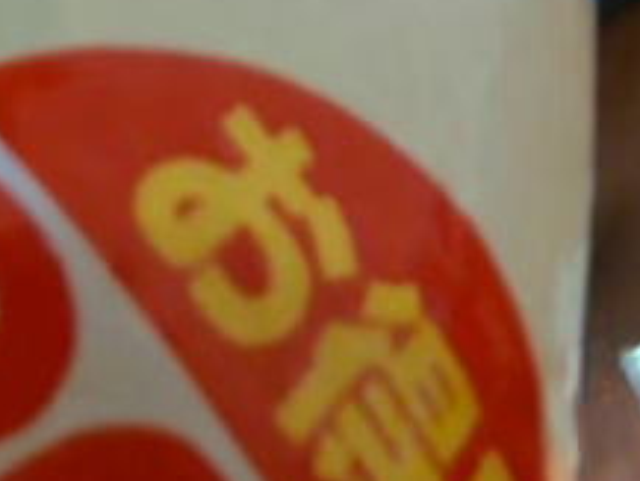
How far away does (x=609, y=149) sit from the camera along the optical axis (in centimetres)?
40.7

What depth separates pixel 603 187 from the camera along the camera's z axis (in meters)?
0.399

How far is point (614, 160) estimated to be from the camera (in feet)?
1.320

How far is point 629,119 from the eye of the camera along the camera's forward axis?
409mm

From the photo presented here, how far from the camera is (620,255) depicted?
375 mm

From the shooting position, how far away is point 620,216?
38.5cm
